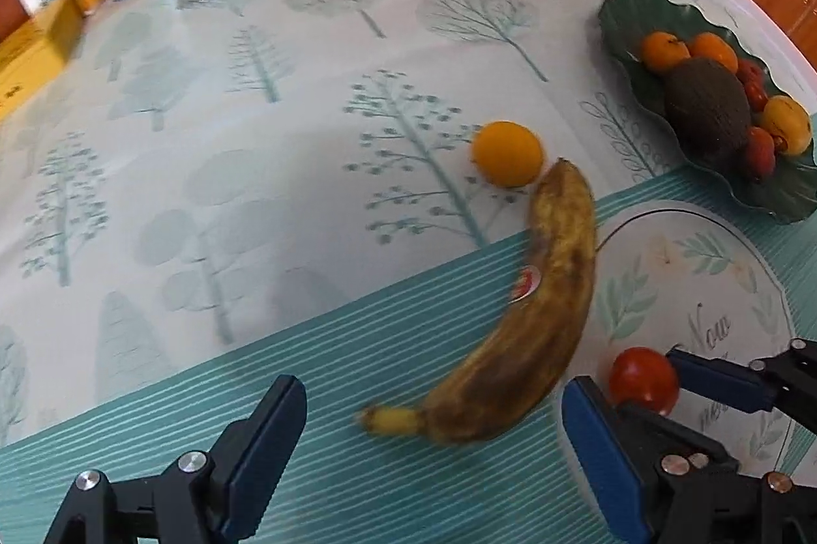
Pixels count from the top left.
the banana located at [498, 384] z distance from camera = 5.6 in
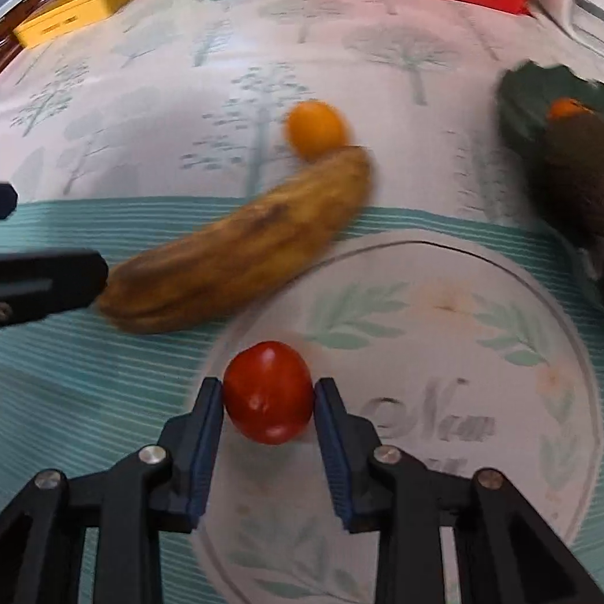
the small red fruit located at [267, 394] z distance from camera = 4.4 in
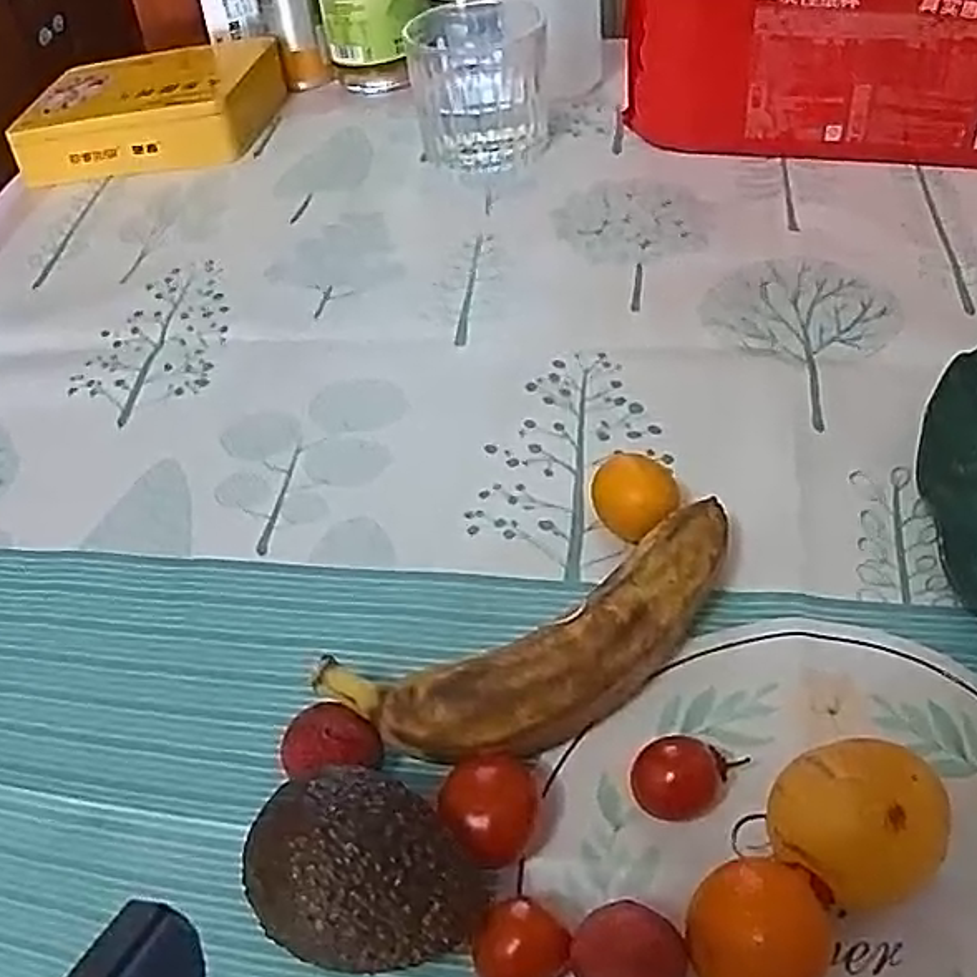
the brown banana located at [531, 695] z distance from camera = 12.7 in
